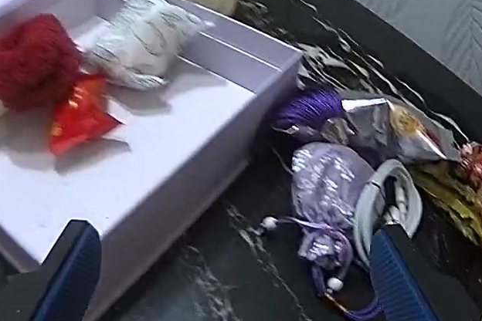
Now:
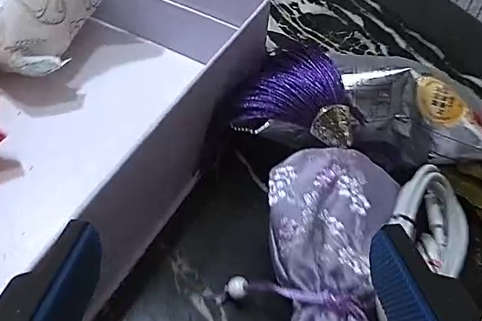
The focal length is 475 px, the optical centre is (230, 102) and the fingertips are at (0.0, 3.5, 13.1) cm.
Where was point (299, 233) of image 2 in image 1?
[309, 187]
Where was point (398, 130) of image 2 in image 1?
[379, 140]
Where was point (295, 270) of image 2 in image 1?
[306, 209]
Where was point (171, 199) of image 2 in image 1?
[229, 174]
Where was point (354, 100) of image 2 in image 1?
[350, 117]
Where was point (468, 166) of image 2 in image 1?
[424, 165]
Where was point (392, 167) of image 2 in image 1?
[373, 162]
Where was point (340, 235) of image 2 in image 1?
[335, 190]
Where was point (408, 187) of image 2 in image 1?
[379, 170]
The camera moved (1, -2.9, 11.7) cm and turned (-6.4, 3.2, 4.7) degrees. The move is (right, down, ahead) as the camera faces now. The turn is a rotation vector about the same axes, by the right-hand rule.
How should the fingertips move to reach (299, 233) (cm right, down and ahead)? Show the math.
In image 1: (309, 187)
Lens distortion: small
With the camera's turn undone = (309, 187) rotated by (6.4, -3.2, -4.7) degrees = (286, 127)
Shift in y = 127 - 233 = -106 px
Pixels from centre = 127 - 102 = 25 px
Depth = (focal length * move down - pixels from centre * move ahead) / shift = (475 * (-2.9) - 25 * 11.7) / (-106) = (-1377.5 - 292.5) / (-106) = -1670 / (-106) = 15.8 cm
Right of the camera: about 2.4 cm
Down from the camera: about 4.5 cm
Offset = (right, down, depth) - fingertips = (2.4, 4.5, 15.8) - (0.0, 3.5, 13.1) = (2.4, 1.0, 2.7) cm
Would closing now pinch that exact spot? no
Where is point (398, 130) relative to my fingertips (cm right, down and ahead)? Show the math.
In image 1: (379, 140)
Lens distortion: small
With the camera's turn undone = (379, 140) rotated by (6.4, -3.2, -4.7) degrees = (351, 76)
Shift in y = 76 - 130 = -54 px
Pixels from centre = 76 - 102 = -26 px
Depth = (focal length * move down - pixels from centre * move ahead) / shift = (475 * (-2.9) - (-26) * 11.7) / (-54) = (-1377.5 - (-304.2)) / (-54) = -1073.3 / (-54) = 19.9 cm
Right of the camera: about 7.4 cm
Down from the camera: about 1.2 cm
Offset = (right, down, depth) - fingertips = (7.4, 1.2, 19.9) - (0.0, 3.5, 13.1) = (7.4, -2.3, 6.8) cm
Would closing now pinch that exact spot? no
